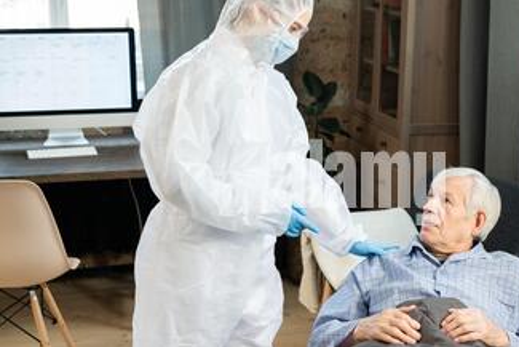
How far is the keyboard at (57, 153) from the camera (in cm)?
401.2
